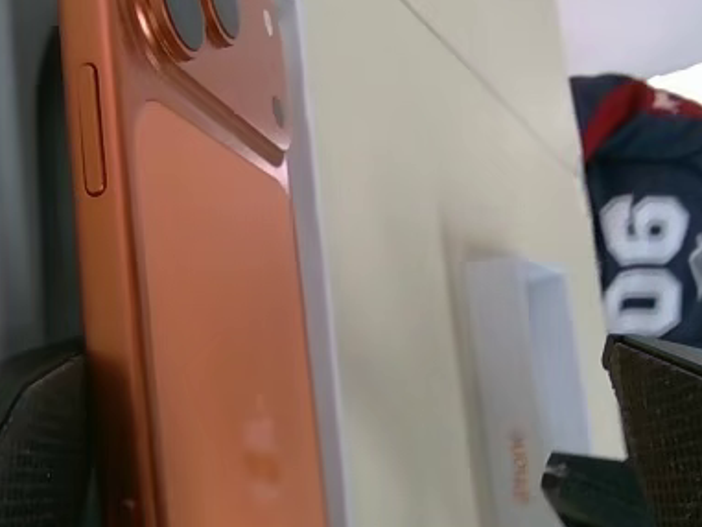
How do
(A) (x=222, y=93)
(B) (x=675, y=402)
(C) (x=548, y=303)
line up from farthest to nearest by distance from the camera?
(C) (x=548, y=303) → (A) (x=222, y=93) → (B) (x=675, y=402)

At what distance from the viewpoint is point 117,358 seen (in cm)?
8.7

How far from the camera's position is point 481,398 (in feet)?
1.101

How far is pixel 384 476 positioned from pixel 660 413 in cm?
16.2

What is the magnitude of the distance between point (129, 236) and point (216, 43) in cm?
4.6

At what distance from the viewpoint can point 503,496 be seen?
32.5cm

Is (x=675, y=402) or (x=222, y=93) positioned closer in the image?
(x=675, y=402)

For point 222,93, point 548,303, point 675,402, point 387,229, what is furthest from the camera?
point 548,303

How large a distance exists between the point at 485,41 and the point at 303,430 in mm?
359

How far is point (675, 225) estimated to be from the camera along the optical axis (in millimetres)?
1096

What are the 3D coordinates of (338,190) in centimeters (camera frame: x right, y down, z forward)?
(-0.5, -2.4, 24.5)

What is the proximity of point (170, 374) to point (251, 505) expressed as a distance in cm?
3.0

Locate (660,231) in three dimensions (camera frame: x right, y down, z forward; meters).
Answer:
(0.446, -0.046, 1.092)

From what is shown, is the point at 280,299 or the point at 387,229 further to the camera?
the point at 387,229

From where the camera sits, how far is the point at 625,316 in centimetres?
110.2

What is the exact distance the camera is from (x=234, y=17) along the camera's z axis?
12.7cm

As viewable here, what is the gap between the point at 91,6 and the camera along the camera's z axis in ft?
0.318

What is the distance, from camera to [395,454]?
0.822 feet

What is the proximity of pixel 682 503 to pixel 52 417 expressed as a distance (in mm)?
71

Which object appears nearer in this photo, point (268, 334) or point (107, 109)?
point (107, 109)

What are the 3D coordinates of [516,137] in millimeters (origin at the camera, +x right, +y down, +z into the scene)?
(104, -80, 476)

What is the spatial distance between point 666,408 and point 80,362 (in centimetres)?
7.0

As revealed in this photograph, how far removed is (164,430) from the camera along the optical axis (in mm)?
92
